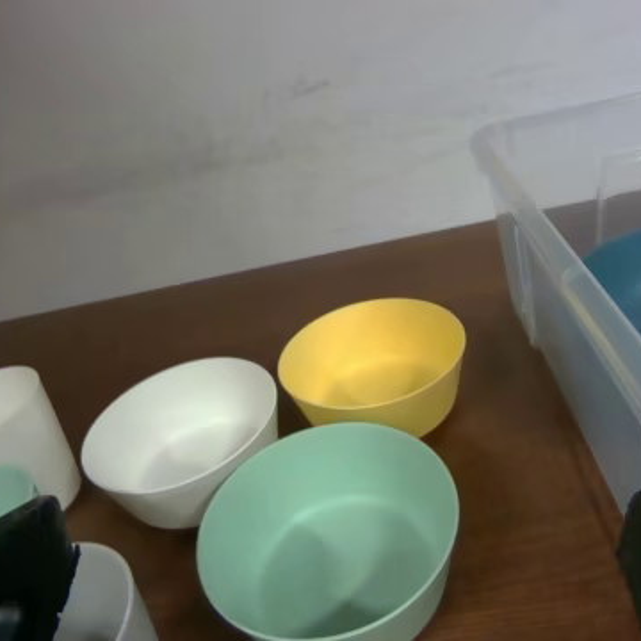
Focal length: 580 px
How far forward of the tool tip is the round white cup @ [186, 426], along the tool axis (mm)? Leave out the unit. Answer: 250
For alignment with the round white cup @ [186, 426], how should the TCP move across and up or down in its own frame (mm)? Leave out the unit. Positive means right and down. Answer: (-113, 165)
